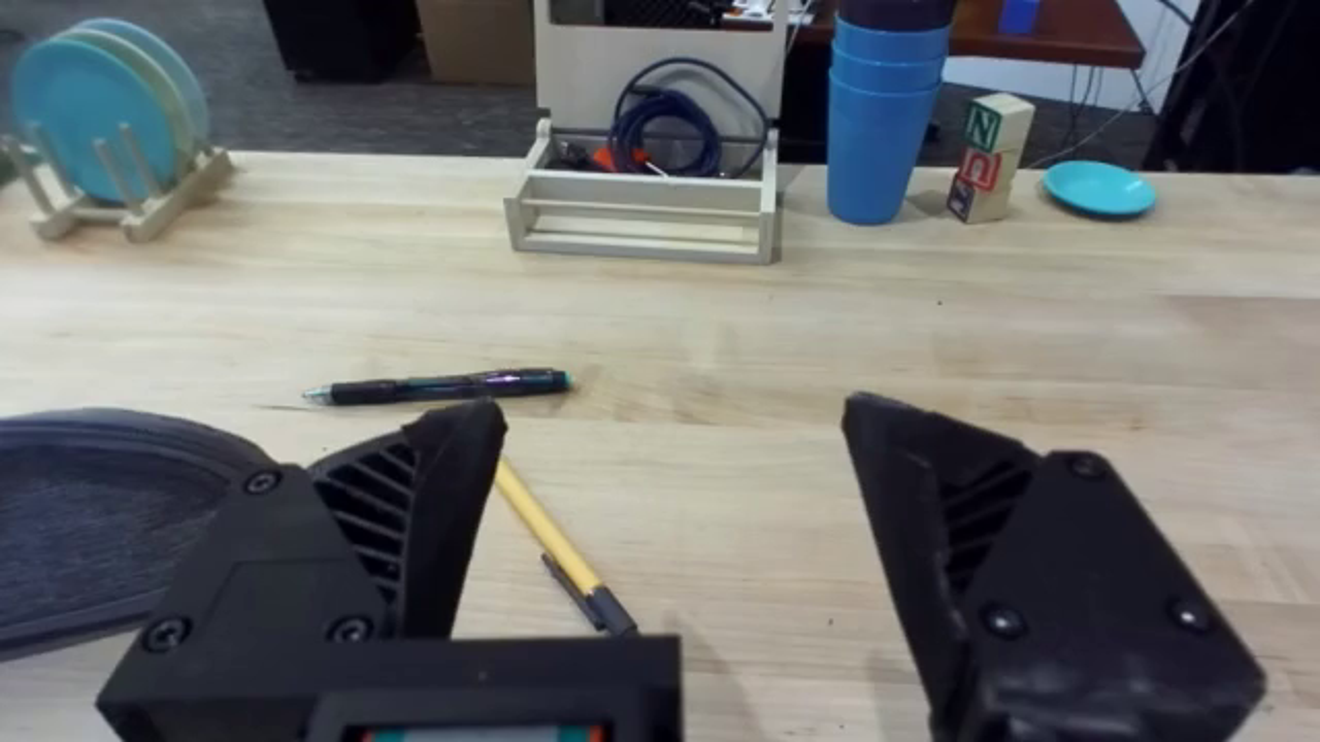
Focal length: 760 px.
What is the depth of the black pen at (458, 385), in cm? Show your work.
Real span: about 14.6 cm
Edges: (304, 394), (569, 380)
Span in pixels = sqrt((569 - 304)^2 + (394 - 380)^2) = 265 px
Distance = focal length * real span / span in pixels = 760 * 14.6 / 265 = 41.9 cm
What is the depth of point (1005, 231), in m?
0.550
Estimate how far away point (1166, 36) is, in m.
2.549
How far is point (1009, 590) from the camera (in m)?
0.113
